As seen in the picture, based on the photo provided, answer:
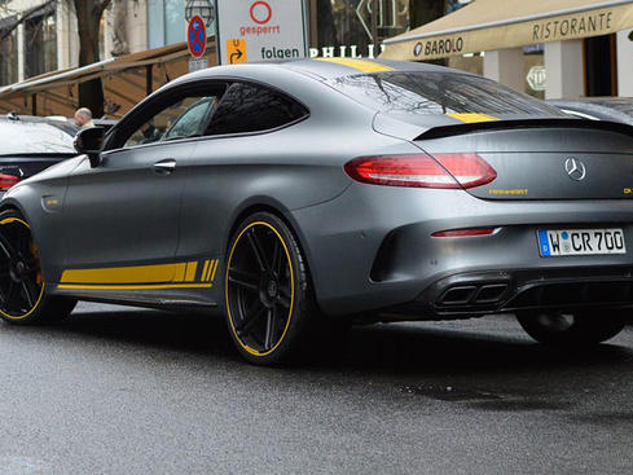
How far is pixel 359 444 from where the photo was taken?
515 cm

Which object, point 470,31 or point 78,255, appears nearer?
point 78,255

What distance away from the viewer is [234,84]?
7.56m

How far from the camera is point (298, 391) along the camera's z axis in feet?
20.8

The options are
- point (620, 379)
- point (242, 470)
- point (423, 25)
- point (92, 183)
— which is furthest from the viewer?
point (423, 25)

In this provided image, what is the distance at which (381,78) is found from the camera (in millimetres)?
7243

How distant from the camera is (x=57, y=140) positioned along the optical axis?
1250 centimetres

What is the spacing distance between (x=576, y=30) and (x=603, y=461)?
31.3ft

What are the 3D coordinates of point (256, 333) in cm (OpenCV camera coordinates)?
(-28, 45, 709)

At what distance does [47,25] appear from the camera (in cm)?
5351

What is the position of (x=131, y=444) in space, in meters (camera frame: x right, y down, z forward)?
(-0.65, 0.72, 5.22)

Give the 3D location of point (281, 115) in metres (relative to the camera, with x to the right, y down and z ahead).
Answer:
(-0.17, -0.58, 7.16)

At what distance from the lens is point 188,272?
7.50 metres

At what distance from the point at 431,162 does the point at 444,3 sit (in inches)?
497

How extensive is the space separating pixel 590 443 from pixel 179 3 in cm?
3662

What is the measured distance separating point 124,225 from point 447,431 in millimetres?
3137

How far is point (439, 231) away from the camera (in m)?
6.24

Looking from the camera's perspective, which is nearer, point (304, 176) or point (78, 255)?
point (304, 176)

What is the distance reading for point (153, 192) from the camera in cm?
776

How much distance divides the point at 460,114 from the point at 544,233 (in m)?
0.68

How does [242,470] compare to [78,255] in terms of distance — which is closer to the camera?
[242,470]

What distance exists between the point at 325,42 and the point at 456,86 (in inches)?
1068

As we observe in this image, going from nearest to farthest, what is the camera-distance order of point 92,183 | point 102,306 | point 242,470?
point 242,470 < point 92,183 < point 102,306
